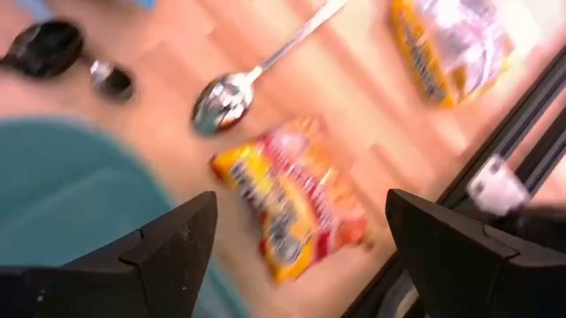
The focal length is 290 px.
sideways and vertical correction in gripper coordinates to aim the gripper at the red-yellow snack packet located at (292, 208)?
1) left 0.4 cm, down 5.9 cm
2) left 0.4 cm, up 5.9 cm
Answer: 1)
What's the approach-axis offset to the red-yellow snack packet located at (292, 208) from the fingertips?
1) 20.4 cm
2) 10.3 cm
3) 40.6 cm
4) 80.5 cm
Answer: 2)
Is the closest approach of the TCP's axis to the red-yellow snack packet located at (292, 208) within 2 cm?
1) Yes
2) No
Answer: 2)
